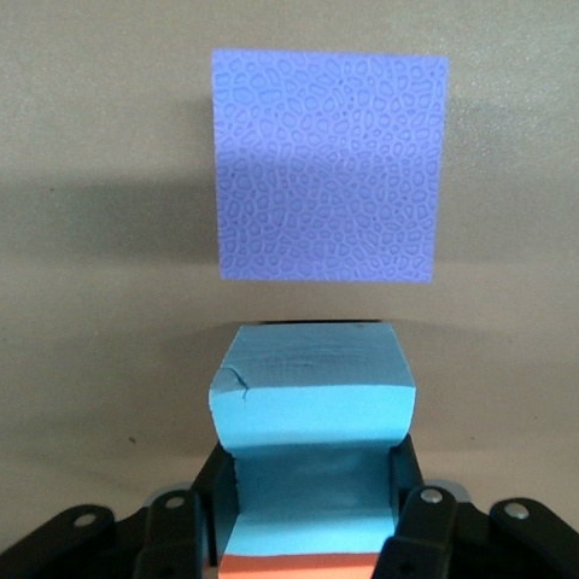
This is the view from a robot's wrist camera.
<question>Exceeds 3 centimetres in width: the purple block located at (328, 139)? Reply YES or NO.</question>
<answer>YES</answer>
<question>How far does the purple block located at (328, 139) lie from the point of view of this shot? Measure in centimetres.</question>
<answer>11.4 centimetres</answer>
